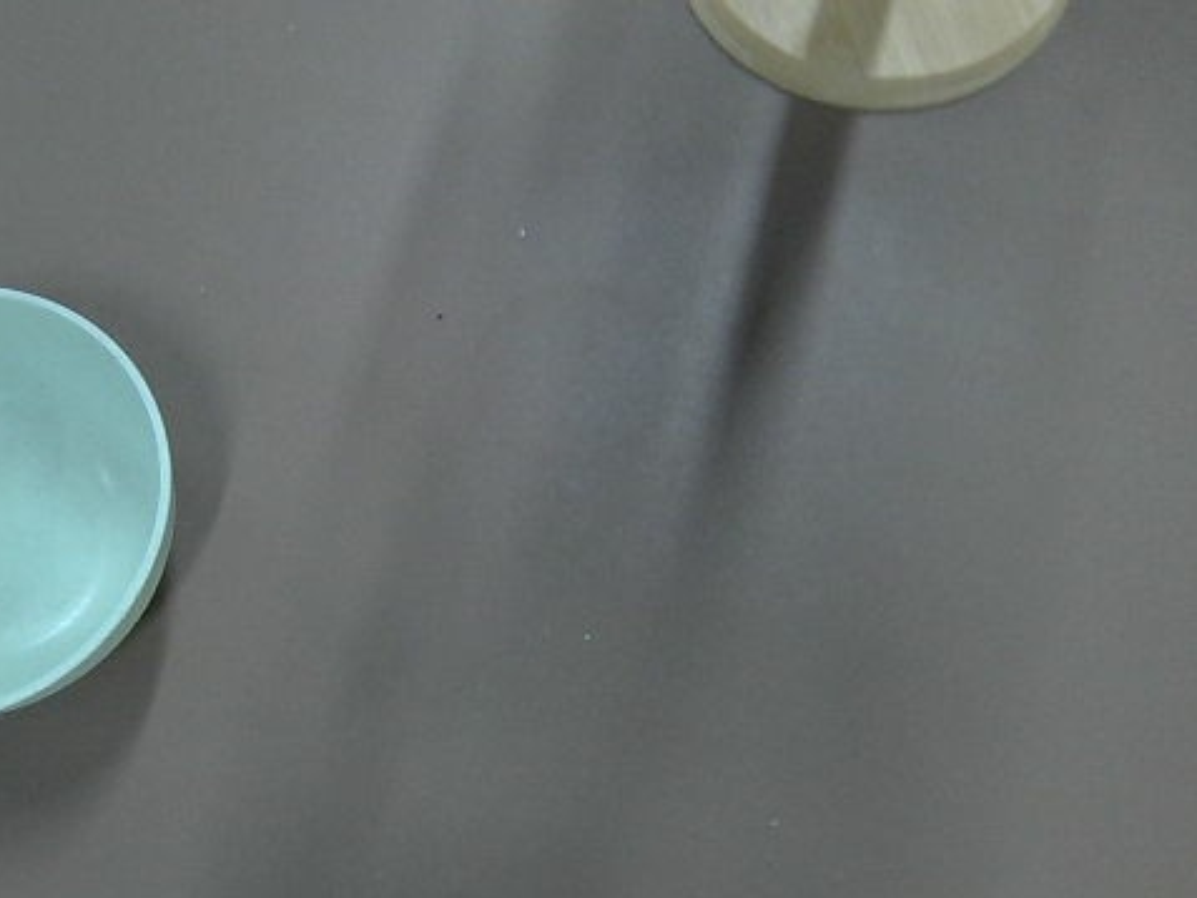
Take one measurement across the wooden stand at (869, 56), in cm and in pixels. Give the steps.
Actual size ≈ 10.8 cm
Endpoints: (728, 56), (1030, 56)
Size in the image = 1030 − 728 = 302 px
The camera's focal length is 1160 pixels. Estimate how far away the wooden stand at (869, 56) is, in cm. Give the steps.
Depth = focal length × actual size ÷ size in the image = 1160 × 10.8 ÷ 302 = 41.5 cm
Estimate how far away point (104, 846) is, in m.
0.372
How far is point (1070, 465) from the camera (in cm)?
38.7
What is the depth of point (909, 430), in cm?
39.2
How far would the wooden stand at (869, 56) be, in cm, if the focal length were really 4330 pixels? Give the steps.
Depth = focal length × actual size ÷ size in the image = 4330 × 10.8 ÷ 302 = 154.8 cm
